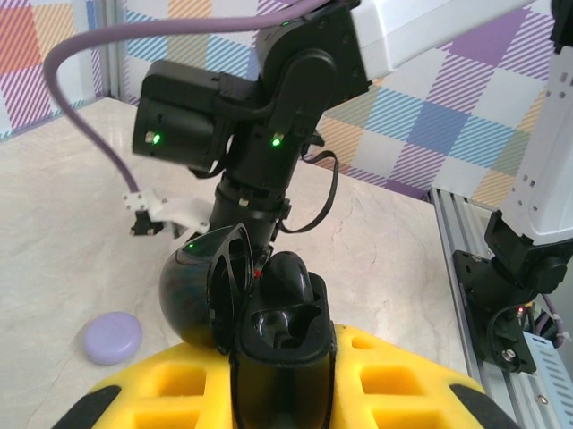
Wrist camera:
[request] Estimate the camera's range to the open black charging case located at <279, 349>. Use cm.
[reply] approx. 6.6 cm
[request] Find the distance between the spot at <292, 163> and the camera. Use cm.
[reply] approx. 27.5 cm
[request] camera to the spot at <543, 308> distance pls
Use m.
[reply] approx. 0.504 m
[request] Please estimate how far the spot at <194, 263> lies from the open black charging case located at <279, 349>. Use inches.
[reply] approx. 0.9 in
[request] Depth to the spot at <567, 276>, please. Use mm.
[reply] approx. 599 mm
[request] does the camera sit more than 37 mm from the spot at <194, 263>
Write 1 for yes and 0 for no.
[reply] 1
